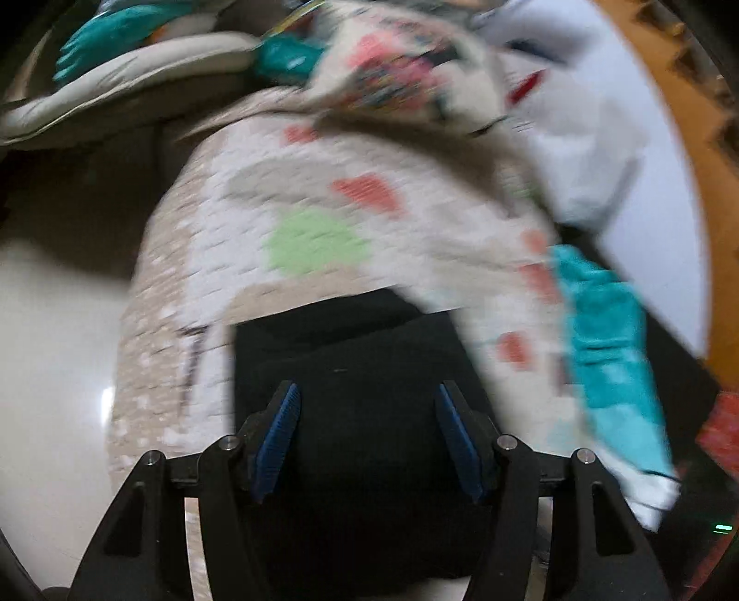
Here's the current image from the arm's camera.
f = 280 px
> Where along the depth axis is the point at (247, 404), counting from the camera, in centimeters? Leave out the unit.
14.7
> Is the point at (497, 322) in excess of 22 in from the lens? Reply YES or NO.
NO
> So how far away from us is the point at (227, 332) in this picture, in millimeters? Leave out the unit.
170
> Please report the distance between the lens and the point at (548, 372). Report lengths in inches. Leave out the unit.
12.1
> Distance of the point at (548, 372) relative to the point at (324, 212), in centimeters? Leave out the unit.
32.6
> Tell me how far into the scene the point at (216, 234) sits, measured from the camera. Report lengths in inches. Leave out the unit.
8.0
